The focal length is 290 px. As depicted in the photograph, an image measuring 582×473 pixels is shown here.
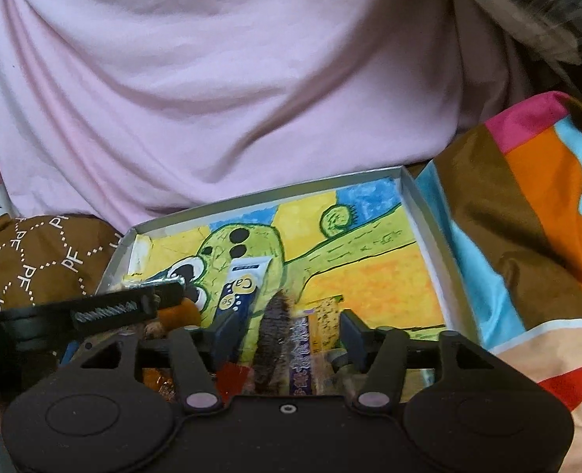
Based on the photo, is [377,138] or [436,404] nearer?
[436,404]

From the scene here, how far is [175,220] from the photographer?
1.134ft

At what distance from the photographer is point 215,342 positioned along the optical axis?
9.6cm

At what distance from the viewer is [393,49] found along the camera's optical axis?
0.29 meters

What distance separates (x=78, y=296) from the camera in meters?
0.28

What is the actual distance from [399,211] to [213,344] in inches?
9.25

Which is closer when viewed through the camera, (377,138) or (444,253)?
(444,253)

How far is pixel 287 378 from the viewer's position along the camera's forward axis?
178 mm

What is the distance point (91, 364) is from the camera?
0.07 meters

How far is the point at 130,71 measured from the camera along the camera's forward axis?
0.29m

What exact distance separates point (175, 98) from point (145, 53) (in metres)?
0.08

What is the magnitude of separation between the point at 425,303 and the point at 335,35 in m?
0.28

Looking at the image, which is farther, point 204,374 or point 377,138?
point 377,138

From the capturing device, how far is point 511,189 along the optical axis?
0.17m

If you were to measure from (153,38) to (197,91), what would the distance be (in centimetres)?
10.5

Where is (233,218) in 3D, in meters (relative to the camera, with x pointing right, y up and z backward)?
(-0.067, 0.021, -0.337)

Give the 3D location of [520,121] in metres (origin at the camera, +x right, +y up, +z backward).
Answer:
(0.185, 0.094, -0.169)
